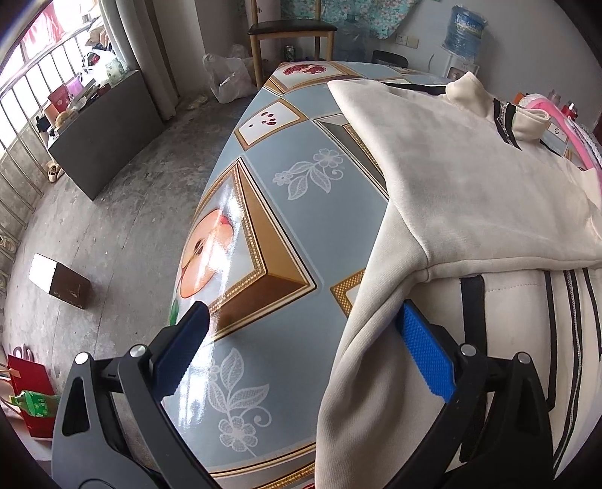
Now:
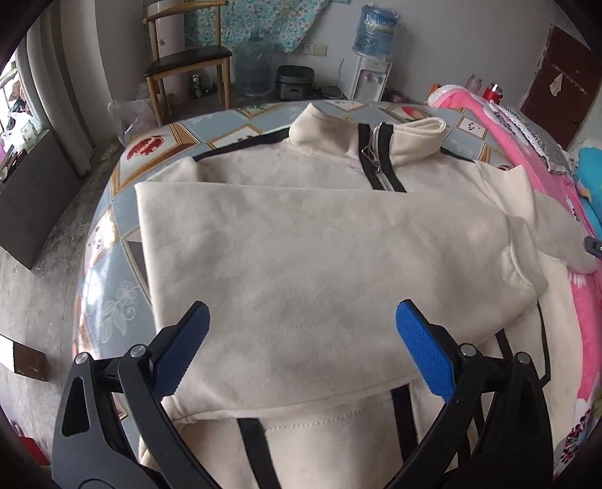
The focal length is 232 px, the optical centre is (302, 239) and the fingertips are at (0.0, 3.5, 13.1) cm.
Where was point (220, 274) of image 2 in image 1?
[435, 159]
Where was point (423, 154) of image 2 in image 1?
[533, 136]
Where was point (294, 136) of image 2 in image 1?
[452, 93]
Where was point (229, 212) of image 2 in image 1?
[426, 123]
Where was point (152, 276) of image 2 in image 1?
[375, 141]
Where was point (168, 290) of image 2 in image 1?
[399, 153]
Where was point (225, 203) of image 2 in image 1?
[422, 116]
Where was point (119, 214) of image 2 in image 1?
[297, 104]
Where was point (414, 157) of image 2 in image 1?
[527, 136]
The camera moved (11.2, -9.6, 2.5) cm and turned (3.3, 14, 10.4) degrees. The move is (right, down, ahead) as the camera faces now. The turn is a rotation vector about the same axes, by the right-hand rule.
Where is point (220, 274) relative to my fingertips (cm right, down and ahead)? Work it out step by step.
Same point in image 1: (435, 159)
Lens distortion: too large to triangulate
Depth ≈ 15.9 cm
Right of the camera ≈ -5.9 cm
Down from the camera ≈ 2.5 cm
From the fingertips = (right, down, depth) − fingertips = (-5.9, 2.5, 15.9) − (0.0, 3.5, 13.1) = (-5.9, -1.0, 2.8) cm
If I closed now, would that point be between the fingertips? no
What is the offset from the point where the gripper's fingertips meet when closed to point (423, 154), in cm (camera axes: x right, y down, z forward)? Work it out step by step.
Same point in image 1: (533, 136)
Lens distortion: too large to triangulate
Depth ≈ 25.9 cm
Right of the camera ≈ 15.8 cm
Down from the camera ≈ -11.2 cm
From the fingertips = (right, down, depth) − fingertips = (15.8, -11.2, 25.9) − (0.0, 3.5, 13.1) = (15.8, -14.7, 12.8) cm
If I closed now, would that point be between the fingertips? no
